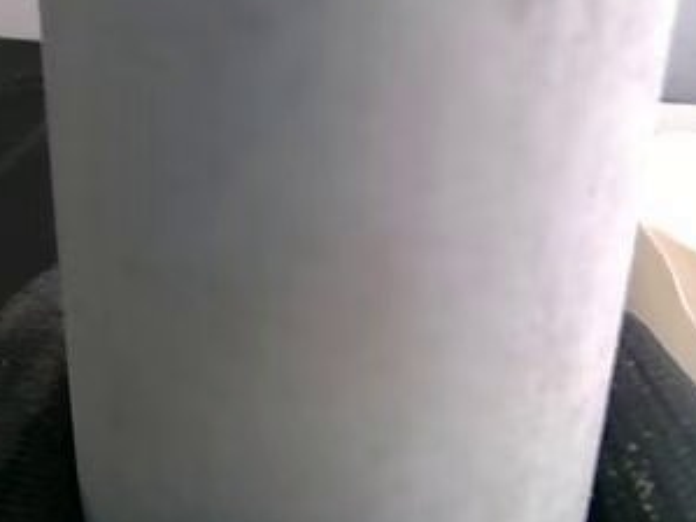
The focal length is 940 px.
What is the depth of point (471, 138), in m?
0.050
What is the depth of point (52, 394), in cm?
6.8
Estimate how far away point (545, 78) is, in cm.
5.1
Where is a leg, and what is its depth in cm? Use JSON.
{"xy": [350, 173], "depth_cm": 5.0}
